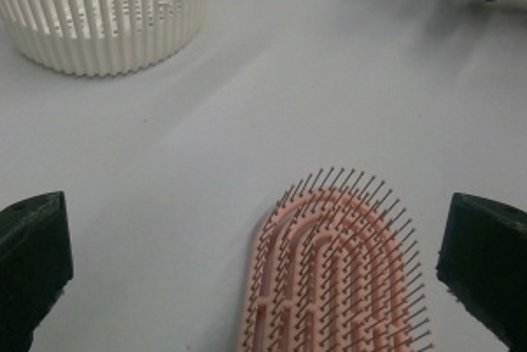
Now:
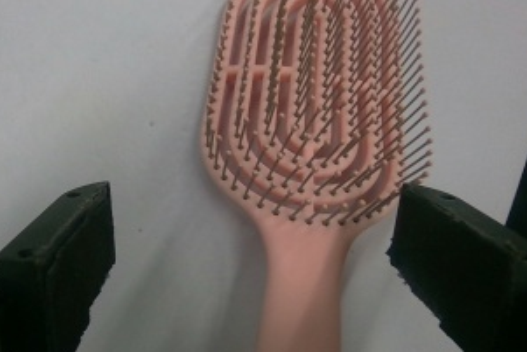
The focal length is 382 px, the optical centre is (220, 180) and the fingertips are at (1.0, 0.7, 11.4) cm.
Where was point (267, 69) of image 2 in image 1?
[294, 305]
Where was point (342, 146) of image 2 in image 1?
out of view
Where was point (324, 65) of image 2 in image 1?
[343, 305]
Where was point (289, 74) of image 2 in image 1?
[313, 312]
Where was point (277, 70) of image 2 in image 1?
[302, 307]
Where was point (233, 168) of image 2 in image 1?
out of view
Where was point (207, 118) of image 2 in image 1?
[241, 351]
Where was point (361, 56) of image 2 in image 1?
[374, 296]
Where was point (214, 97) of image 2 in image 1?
[248, 329]
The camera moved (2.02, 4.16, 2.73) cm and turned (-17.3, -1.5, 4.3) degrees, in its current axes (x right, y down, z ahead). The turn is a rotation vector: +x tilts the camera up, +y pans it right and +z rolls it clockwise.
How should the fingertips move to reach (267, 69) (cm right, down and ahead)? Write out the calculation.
Same point in image 1: (294, 305)
Lens distortion: small
Without the rotation = (294, 305) rotated by (17.3, 1.5, -4.3) degrees = (305, 180)
Shift in y = 180 - 69 = 111 px
Pixels from centre = 180 - 180 = 0 px
Depth = (focal length * move down - pixels from centre * move ahead) / shift = (382 * 4.16 - 0 * 2.73) / 111 = (1589.12 - 0) / 111 = 1589.12 / 111 = 14.3 cm
Right of the camera = (x - centre x) * depth / focal length = (267 - 220) * 14.3 / 382 = 1.8 cm
Down from the camera = (y - centre y) * depth / focal length = (69 - 180) * 14.3 / 382 = -4.2 cm
Offset = (right, down, depth) - fingertips = (1.8, -4.2, 14.3) - (1.0, 0.7, 11.4) = (0.8, -4.9, 2.9) cm
Between the fingers? no
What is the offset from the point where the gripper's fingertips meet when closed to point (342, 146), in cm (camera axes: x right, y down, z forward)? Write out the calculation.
Same point in image 1: out of view, so can't triangulate
Estimated depth ≈ 12.8 cm
Right of the camera = (x - centre x) * depth / focal length = (342 - 220) * 12.8 / 382 = 4.1 cm
Down from the camera = (y - centre y) * depth / focal length = (146 - 180) * 12.8 / 382 = -1.1 cm
Offset = (right, down, depth) - fingertips = (4.1, -1.1, 12.8) - (1.0, 0.7, 11.4) = (3.1, -1.8, 1.4) cm
Between the fingers? no
